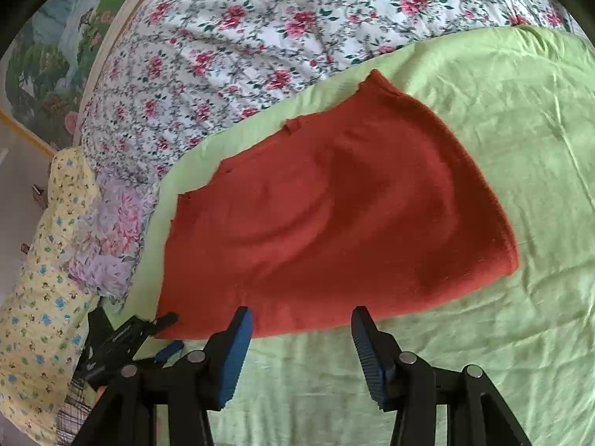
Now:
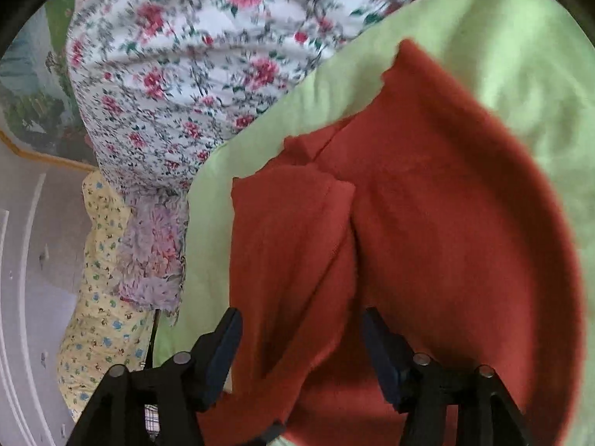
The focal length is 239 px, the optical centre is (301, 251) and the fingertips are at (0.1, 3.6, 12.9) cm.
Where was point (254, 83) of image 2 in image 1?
[270, 86]
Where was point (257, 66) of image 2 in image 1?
[278, 74]
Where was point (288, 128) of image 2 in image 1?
[286, 116]
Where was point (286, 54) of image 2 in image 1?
[300, 71]
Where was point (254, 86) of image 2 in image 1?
[268, 87]
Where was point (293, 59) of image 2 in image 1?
[302, 75]
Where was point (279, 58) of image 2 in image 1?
[294, 73]
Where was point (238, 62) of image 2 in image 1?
[268, 68]
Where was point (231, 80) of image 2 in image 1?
[256, 79]
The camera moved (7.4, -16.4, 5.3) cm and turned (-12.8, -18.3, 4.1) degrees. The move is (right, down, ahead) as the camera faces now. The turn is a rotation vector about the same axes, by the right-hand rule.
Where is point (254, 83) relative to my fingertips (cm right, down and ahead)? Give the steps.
Match in image 1: (270, 86)
Lens distortion: too large to triangulate
Estimated depth ≈ 21.8 cm
Right of the camera ≈ -5.3 cm
Down from the camera ≈ -19.0 cm
Offset = (right, down, depth) − fingertips = (-5.3, -19.0, 21.8) − (0.1, 3.6, 12.9) = (-5.4, -22.6, 8.9) cm
If I closed now, would that point be between the fingertips? no
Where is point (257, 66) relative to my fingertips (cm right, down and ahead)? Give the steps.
Match in image 1: (278, 74)
Lens distortion: too large to triangulate
Estimated depth ≈ 19.0 cm
Right of the camera ≈ -4.6 cm
Down from the camera ≈ -19.2 cm
Offset = (right, down, depth) − fingertips = (-4.6, -19.2, 19.0) − (0.1, 3.6, 12.9) = (-4.7, -22.8, 6.1) cm
If I closed now, would that point be between the fingertips? no
